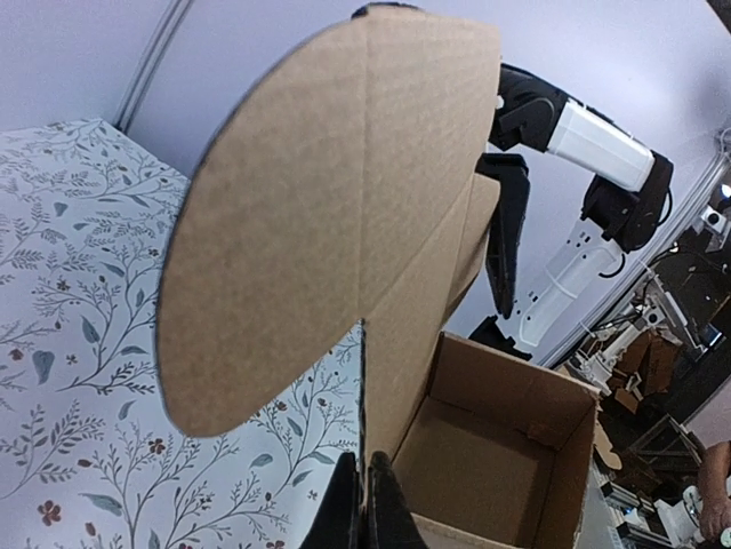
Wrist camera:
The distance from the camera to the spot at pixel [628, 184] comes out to 368 mm.
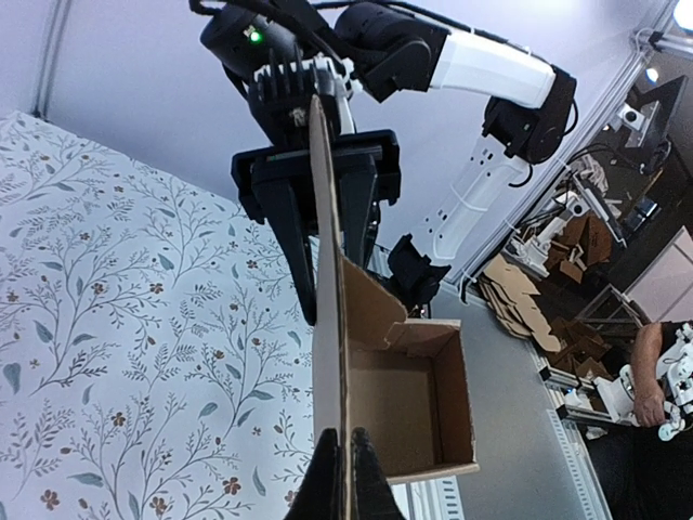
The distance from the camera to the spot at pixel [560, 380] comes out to 752 mm.
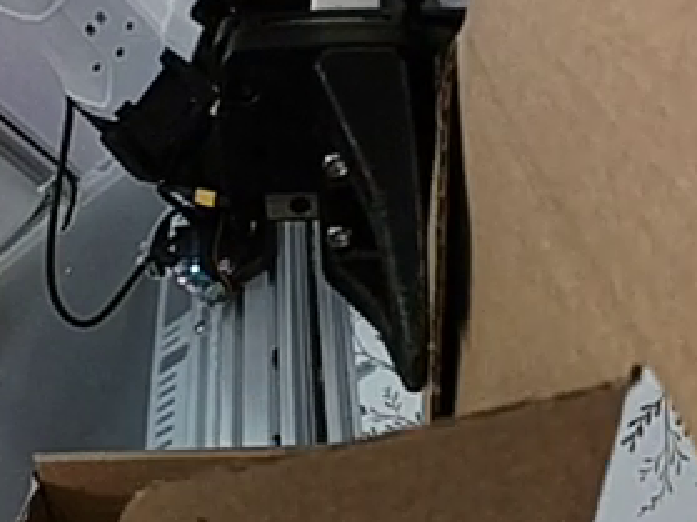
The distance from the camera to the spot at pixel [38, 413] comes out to 686 mm.
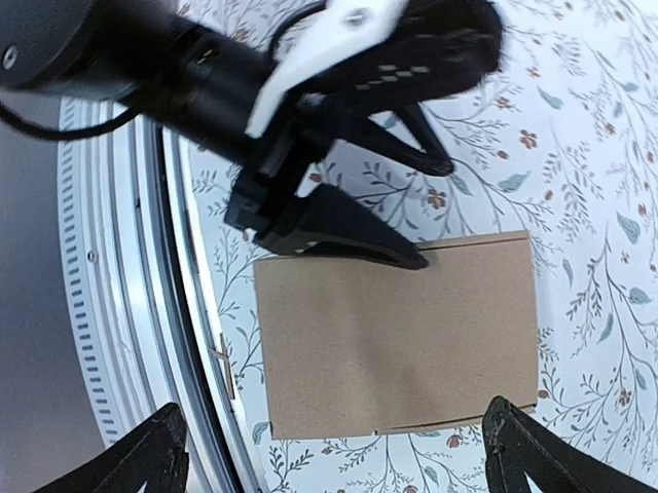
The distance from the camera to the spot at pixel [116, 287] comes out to 279 mm.
